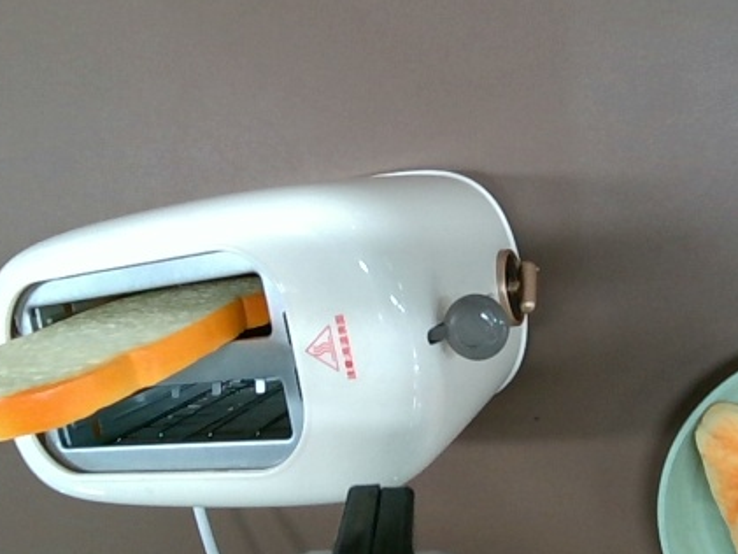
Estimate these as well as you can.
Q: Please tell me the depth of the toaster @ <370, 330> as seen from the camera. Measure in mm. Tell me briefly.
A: 243 millimetres or so.
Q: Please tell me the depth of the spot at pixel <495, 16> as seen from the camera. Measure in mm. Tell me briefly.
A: 362 millimetres or so.
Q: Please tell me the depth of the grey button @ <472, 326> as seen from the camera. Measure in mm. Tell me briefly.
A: 241 millimetres or so.
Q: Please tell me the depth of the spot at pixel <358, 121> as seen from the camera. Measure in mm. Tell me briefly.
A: 406 millimetres or so.
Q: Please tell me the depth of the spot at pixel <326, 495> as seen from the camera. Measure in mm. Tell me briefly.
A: 267 millimetres or so.
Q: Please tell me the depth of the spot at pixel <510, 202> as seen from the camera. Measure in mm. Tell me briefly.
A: 373 millimetres or so.
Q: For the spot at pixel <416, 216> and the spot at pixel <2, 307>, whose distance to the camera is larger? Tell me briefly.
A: The spot at pixel <2, 307> is farther.
